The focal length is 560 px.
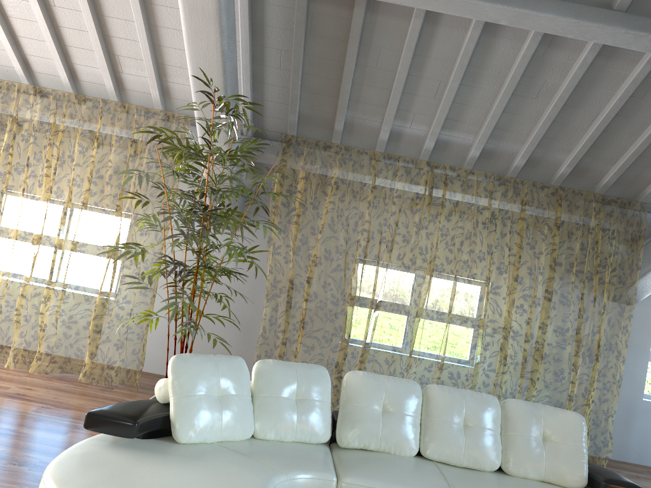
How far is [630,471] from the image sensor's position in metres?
5.57

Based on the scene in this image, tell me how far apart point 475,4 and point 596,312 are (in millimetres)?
7962

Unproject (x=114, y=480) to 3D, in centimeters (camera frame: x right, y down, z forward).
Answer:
(-81, 91, 216)

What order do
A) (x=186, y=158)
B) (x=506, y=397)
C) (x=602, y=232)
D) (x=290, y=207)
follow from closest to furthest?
(x=186, y=158) < (x=506, y=397) < (x=602, y=232) < (x=290, y=207)

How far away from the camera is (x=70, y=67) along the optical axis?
5.15 metres

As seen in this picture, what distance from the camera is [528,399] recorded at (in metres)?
13.4

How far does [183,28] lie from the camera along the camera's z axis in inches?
151

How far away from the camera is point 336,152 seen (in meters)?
11.6

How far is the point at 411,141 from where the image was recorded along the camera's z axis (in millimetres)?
5272

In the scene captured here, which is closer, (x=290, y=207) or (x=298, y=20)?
(x=298, y=20)

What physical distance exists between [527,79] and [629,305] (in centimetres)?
741

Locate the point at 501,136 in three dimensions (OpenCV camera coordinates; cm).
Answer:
(157, -96, 504)

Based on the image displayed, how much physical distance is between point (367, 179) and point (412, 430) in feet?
27.6

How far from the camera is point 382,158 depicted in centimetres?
1136

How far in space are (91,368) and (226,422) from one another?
32.1ft

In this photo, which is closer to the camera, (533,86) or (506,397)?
(533,86)

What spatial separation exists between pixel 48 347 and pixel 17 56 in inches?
335

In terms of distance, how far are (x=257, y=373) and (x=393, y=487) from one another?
95cm

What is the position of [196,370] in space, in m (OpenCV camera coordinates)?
(-0.66, 0.64, 2.86)

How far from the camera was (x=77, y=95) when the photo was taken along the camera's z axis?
12.7 m

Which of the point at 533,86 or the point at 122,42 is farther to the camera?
the point at 122,42

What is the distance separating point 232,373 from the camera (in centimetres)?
299

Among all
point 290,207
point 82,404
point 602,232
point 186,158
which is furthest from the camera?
point 290,207
